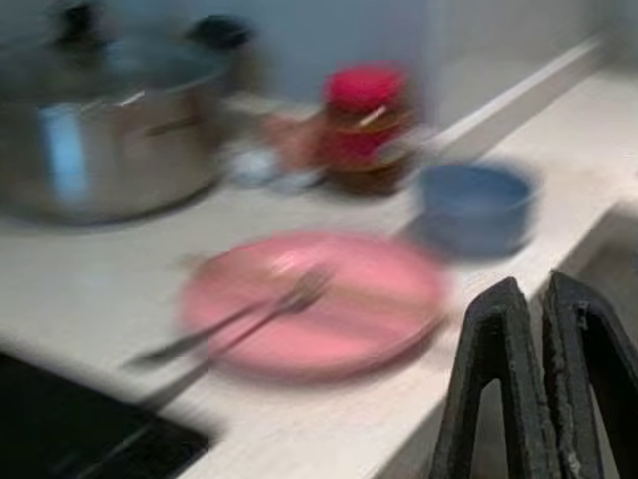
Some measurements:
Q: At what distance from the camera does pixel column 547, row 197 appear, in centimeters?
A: 85.5
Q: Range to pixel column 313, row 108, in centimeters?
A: 98.4
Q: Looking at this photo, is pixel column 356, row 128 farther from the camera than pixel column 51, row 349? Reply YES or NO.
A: YES
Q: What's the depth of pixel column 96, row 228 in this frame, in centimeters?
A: 84.8
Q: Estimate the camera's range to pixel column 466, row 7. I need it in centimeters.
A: 89.0
